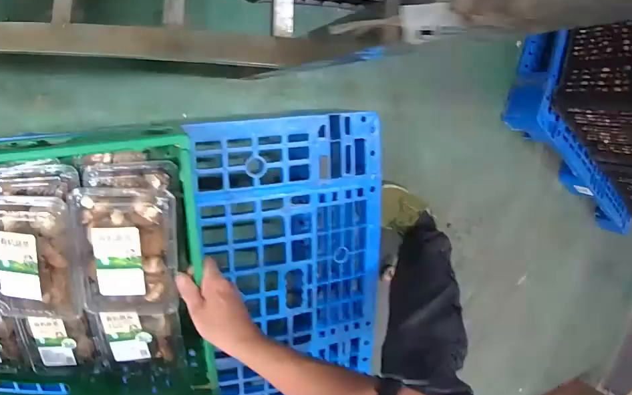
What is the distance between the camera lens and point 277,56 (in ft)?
1.664

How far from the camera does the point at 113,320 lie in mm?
531

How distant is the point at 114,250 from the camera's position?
1.445 ft

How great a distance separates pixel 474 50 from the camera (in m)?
1.029

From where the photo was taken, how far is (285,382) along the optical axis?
0.427 m

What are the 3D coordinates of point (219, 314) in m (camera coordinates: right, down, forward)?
(-0.108, 0.142, 0.466)

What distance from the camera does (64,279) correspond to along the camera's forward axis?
45.3 cm

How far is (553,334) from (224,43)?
83.47 inches

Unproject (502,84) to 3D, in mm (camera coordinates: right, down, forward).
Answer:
(565, -299, 1098)

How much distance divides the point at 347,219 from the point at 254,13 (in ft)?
1.532

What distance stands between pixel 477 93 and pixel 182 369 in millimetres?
984

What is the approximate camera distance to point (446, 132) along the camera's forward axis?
105.8 cm

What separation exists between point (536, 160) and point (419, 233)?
643 millimetres

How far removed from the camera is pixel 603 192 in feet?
4.203

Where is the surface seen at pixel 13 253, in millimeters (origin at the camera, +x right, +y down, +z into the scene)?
(-350, 87, 391)

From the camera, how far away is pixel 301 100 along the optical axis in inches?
34.54
